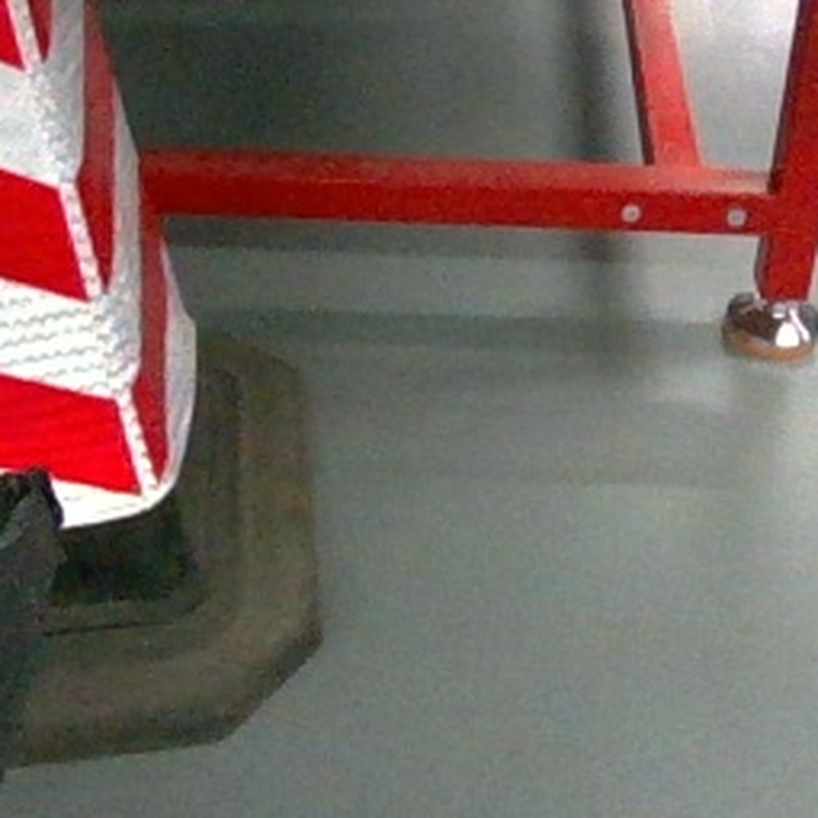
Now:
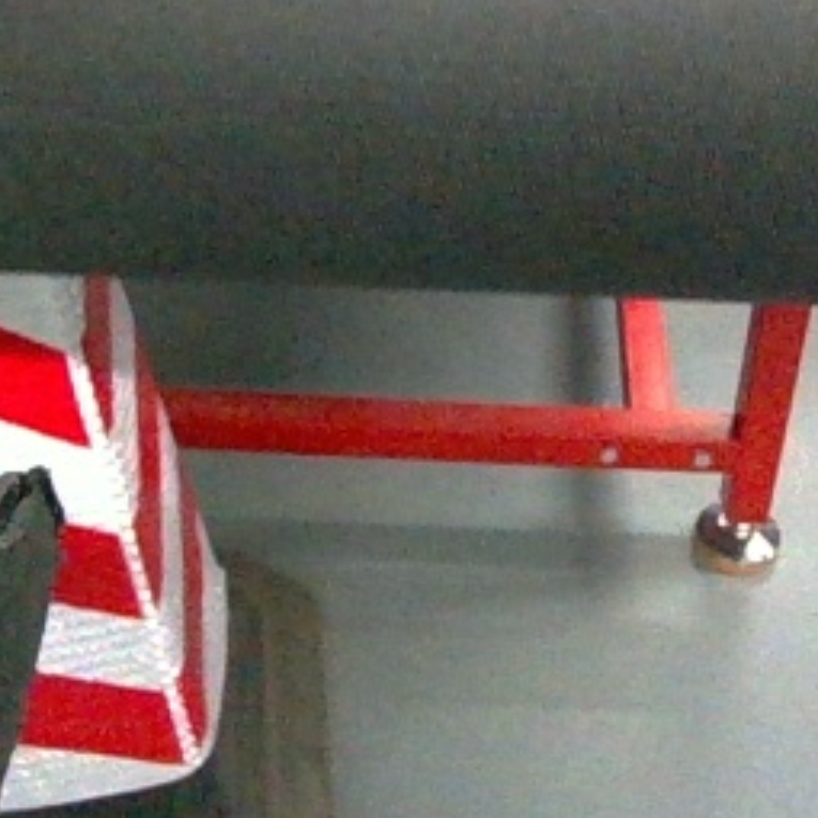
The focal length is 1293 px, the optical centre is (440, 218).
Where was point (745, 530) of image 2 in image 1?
[782, 311]
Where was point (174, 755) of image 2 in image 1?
[129, 482]
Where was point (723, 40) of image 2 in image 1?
out of view
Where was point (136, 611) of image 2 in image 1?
[79, 290]
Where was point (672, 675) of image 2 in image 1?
[703, 451]
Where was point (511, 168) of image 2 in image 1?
out of view
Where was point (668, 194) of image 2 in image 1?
out of view
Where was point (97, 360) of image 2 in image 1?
out of view
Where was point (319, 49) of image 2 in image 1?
out of view
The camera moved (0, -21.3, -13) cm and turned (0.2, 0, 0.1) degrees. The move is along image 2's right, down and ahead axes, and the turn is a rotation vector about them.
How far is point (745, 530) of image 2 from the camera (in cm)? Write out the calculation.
In image 1: (782, 311)
Lens distortion: small
Corrected for the turn = (782, 311) rotated by (-0.2, 0, -0.1) degrees = (782, 315)
Parallax in y = 315 - 530 = -215 px
Pixels from centre = 315 - 218 = 97 px
Depth = (focal length × move down - pixels from centre × move ahead) / parallax = (1293 × (-21.3) - 97 × (-13)) / (-215) = (-27540.9 - (-1261)) / (-215) = -26279.9 / (-215) = 122.2 cm
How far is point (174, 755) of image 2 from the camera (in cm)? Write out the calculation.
In image 1: (129, 482)
Lens distortion: small
Corrected for the turn = (129, 482) rotated by (-0.2, 0, -0.1) degrees = (129, 487)
Parallax in y = 487 - 755 = -268 px
Pixels from centre = 487 - 218 = 269 px
Depth = (focal length × move down - pixels from centre × move ahead) / parallax = (1293 × (-21.3) - 269 × (-13)) / (-268) = (-27540.9 - (-3497)) / (-268) = -24043.9 / (-268) = 89.7 cm
